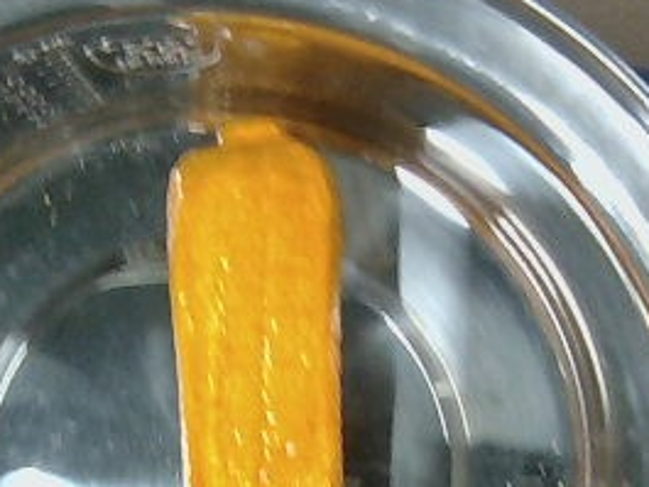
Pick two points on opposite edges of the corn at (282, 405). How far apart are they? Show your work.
Actual size ≈ 3.6 cm
Opposite edges: (182, 405), (339, 405)
Size in pixels = 339 - 182 = 157 px
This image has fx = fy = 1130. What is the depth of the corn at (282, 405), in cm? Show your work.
Distance = focal length × actual size / size in pixels = 1130 × 3.6 / 157 = 25.9 cm
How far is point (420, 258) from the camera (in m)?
0.293
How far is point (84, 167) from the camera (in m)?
0.281
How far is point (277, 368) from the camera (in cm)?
26.0
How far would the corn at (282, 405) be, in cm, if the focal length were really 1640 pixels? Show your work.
Distance = focal length × actual size / size in pixels = 1640 × 3.6 / 157 = 37.6 cm
